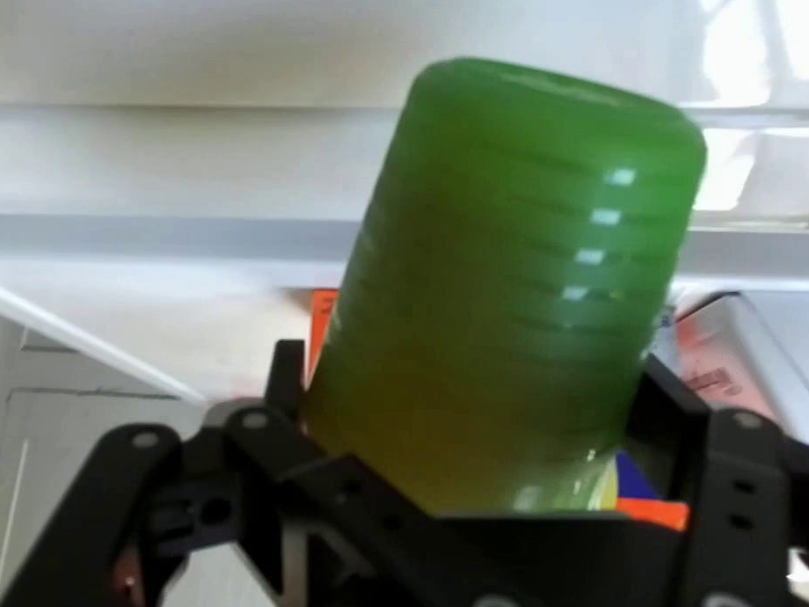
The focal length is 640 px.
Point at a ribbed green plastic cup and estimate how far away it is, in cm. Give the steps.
Pixel: (513, 262)
Edge pixels: (355, 247), (649, 339)
Span in pixels = √((649 − 355)² + (339 − 247)²) = 308 px
Physical span ≈ 6.5 cm
Depth = focal length × physical span ÷ span in pixels = 640 × 6.5 ÷ 308 = 13.5 cm
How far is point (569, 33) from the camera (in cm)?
17.6
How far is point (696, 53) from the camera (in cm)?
18.1
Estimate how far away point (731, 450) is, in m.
0.108
